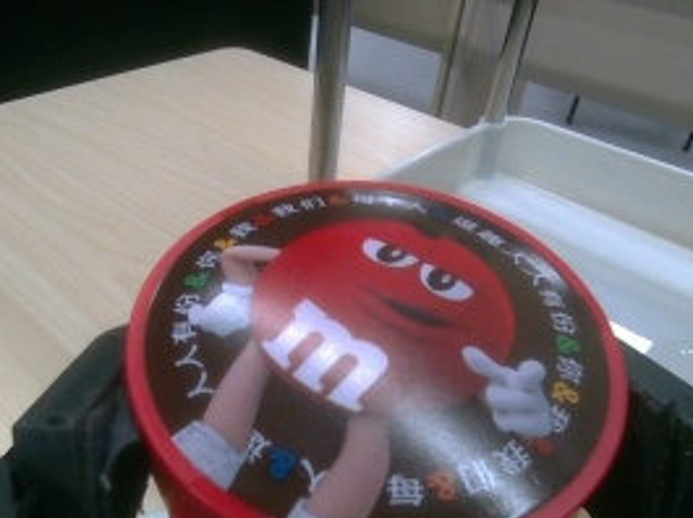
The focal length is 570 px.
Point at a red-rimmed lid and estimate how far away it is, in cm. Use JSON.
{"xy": [377, 372], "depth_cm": 7.3}
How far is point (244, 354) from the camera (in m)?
0.07
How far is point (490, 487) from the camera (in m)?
0.06
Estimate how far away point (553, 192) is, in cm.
37.0
